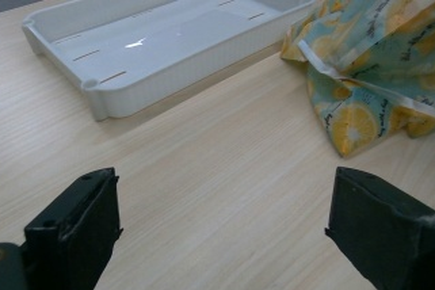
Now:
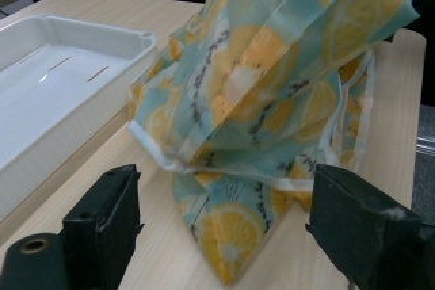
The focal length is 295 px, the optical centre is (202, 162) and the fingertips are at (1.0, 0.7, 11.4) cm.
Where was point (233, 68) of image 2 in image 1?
out of view
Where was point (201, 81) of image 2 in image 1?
[384, 6]
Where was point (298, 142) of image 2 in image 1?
[421, 87]
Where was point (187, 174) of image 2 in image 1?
[337, 79]
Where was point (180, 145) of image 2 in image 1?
[344, 54]
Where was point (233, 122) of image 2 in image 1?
[400, 33]
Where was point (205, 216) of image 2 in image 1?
[343, 107]
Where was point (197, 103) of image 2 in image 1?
[375, 21]
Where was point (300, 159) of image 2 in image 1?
[420, 97]
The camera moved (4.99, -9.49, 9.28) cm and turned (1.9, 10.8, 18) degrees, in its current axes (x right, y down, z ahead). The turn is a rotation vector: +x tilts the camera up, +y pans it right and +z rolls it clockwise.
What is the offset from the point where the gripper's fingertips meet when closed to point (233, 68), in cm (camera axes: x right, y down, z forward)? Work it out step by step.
Same point in image 1: out of view, so can't triangulate
Estimated depth ~ 12.4 cm
Right of the camera = (x - centre x) * depth / focal length = (233 - 202) * 12.4 / 295 = 1.3 cm
Down from the camera = (y - centre y) * depth / focal length = (68 - 162) * 12.4 / 295 = -4.0 cm
Offset = (right, down, depth) - fingertips = (1.3, -4.0, 12.4) - (1.0, 0.7, 11.4) = (0.3, -4.7, 1.0) cm
Would closing now pinch that exact spot? no
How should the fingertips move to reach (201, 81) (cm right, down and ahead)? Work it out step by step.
Same point in image 1: (384, 6)
Lens distortion: small
Corrected for the turn = (384, 6) rotated by (-1.9, -10.8, -18) degrees = (264, -7)
Parallax in y = -7 - 81 = -88 px
Pixels from centre = -7 - 162 = -169 px
Depth = (focal length * move down - pixels from centre * move ahead) / parallax = (295 * (-9.49) - (-169) * 9.28) / (-88) = (-2799.55 - (-1568.32)) / (-88) = -1231.23 / (-88) = 14.0 cm
Right of the camera = (x - centre x) * depth / focal length = (201 - 202) * 14.0 / 295 = 0.0 cm
Down from the camera = (y - centre y) * depth / focal length = (81 - 162) * 14.0 / 295 = -3.8 cm
Offset = (right, down, depth) - fingertips = (0.0, -3.8, 14.0) - (1.0, 0.7, 11.4) = (-1.0, -4.5, 2.6) cm
Would closing now pinch that exact spot? no
